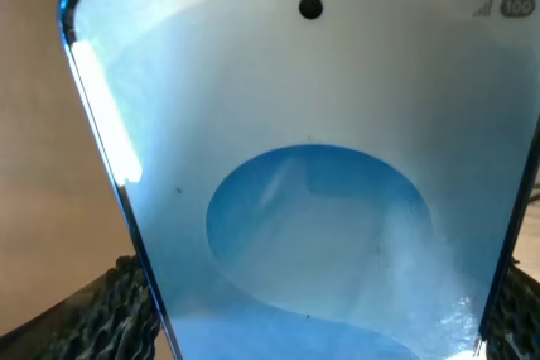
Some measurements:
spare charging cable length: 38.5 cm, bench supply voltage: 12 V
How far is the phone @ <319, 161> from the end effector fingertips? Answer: 3.8 cm.
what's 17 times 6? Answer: 17 times 6 is 102.
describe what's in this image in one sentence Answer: A close-up of a smartphone with a blue abstract wallpaper, with dark textured gripper fingers on either side and a brown surface behind it.
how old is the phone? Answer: I can't tell its age from a photo.
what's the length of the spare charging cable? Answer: 38.5 cm
